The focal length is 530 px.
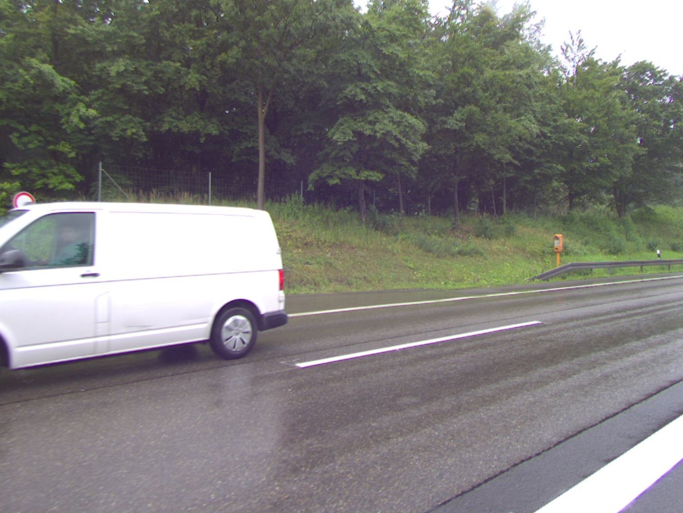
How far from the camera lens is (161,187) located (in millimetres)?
22666

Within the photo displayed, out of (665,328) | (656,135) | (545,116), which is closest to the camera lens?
(665,328)

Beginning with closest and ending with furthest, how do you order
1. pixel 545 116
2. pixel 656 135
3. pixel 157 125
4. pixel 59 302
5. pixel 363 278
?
pixel 59 302 → pixel 363 278 → pixel 157 125 → pixel 545 116 → pixel 656 135

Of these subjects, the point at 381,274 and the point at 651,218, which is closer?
the point at 381,274

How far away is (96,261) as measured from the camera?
5768 mm

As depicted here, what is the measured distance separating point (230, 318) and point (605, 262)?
24.7m

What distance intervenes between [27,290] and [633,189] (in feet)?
177

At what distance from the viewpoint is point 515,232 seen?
30.8 m

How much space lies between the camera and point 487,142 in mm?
31445

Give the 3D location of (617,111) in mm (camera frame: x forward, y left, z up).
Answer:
(35932, -18328, 9286)

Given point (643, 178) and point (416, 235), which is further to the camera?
point (643, 178)

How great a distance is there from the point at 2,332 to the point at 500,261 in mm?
22567

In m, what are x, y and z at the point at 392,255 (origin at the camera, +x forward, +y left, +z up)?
(20.79, -1.96, 0.05)

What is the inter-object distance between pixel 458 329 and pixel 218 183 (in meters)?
18.4

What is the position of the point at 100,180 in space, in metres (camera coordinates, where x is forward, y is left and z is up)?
(20.27, 9.38, 2.82)

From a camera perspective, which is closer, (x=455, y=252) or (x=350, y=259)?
(x=350, y=259)

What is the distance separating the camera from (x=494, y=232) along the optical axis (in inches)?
1165

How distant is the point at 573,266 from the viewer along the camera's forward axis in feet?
81.0

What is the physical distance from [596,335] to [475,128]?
20532 millimetres

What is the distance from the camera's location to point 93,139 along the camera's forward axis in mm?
23818

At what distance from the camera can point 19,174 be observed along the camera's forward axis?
19428mm

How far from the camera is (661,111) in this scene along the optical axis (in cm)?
4429

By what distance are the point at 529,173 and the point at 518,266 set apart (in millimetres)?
13396
